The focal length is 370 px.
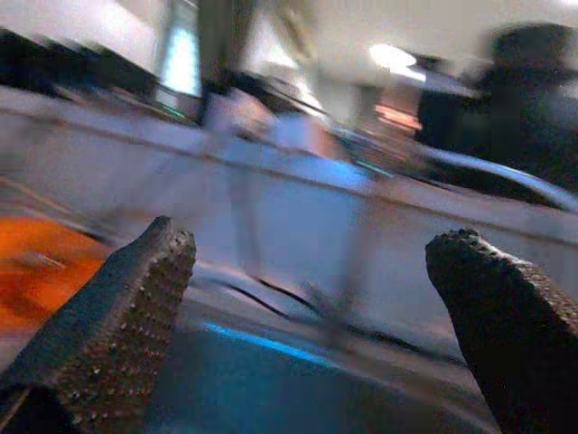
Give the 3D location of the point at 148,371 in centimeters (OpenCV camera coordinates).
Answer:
(-2.7, 3.0, 6.8)

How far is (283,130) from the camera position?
469 mm

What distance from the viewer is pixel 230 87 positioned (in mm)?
567

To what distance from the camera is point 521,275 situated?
6.9 centimetres

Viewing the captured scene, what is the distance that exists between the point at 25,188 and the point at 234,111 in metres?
0.40

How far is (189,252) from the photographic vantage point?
9.1cm

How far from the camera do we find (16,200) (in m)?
0.62

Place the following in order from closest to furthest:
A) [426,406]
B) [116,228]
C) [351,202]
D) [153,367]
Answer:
[153,367] → [426,406] → [351,202] → [116,228]

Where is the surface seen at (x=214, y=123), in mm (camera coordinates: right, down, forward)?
(-120, -150, 577)

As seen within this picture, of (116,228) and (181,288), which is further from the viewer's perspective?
(116,228)

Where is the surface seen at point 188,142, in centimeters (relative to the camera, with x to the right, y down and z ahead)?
(-14.6, -10.7, 51.8)

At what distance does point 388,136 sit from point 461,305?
0.18 metres

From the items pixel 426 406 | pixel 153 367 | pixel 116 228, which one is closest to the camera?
pixel 153 367

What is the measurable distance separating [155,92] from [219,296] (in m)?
0.49

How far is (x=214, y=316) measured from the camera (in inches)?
18.67

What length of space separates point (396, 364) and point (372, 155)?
0.31 metres

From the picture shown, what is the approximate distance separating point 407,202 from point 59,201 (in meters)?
0.55

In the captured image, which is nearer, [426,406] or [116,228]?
[426,406]

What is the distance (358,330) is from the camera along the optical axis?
0.50 meters

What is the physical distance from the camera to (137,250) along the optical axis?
75mm

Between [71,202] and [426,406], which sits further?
[71,202]

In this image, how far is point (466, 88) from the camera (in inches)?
22.00

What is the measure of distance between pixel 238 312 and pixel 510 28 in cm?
60.5
